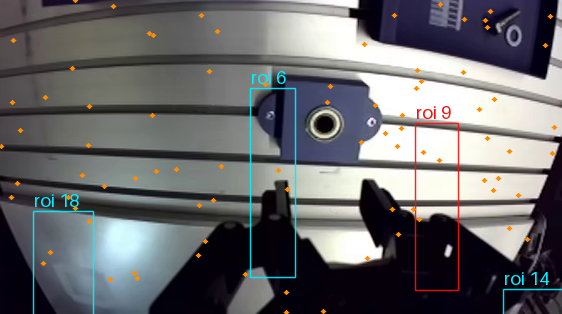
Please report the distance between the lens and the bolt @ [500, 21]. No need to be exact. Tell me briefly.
Maybe 23 centimeters.
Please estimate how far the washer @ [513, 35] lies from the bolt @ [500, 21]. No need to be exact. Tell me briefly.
Straight line: 4 centimeters.
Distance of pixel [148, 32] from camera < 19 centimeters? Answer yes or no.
no
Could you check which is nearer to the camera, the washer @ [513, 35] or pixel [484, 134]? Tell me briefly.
Looks like the washer @ [513, 35].
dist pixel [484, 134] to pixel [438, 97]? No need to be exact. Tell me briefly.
Close to 8 centimeters.
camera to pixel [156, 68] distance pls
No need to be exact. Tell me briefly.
Estimated at 28 centimeters.
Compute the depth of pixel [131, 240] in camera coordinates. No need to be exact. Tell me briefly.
Pixel [131, 240] sits about 36 centimeters away.
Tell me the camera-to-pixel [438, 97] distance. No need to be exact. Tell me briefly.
Somewhere near 29 centimeters.
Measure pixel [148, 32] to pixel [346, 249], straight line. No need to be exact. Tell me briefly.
32 centimeters or so.
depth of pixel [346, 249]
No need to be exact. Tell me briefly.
Somewhere near 37 centimeters.
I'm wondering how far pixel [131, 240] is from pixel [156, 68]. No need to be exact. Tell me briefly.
21 centimeters
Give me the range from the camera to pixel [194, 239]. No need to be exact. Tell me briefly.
36 centimeters from the camera.
